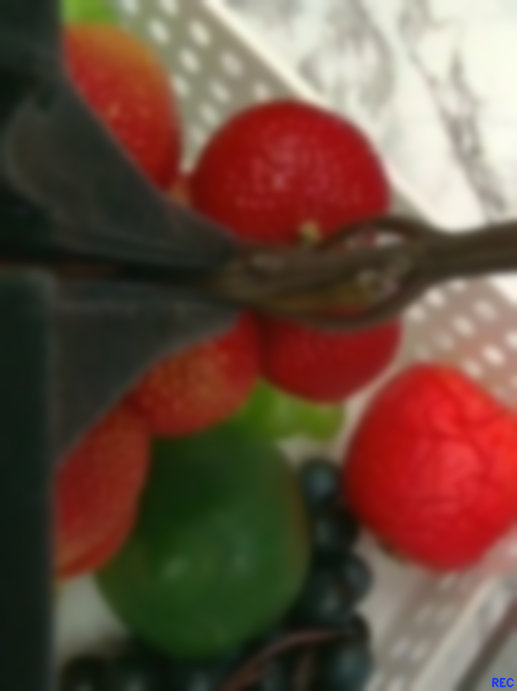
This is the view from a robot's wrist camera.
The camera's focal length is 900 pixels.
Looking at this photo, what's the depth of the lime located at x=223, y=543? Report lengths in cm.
roughly 24.3 cm
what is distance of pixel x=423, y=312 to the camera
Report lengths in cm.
roughly 31.8 cm
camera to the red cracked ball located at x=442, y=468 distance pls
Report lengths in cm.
roughly 28.6 cm
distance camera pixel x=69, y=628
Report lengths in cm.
roughly 29.6 cm
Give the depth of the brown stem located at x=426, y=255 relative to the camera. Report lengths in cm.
roughly 12.2 cm
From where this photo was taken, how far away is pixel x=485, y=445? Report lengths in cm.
roughly 28.7 cm
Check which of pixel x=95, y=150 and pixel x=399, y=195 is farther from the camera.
pixel x=399, y=195
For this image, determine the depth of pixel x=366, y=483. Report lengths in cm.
roughly 29.8 cm
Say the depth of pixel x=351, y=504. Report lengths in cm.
roughly 31.0 cm
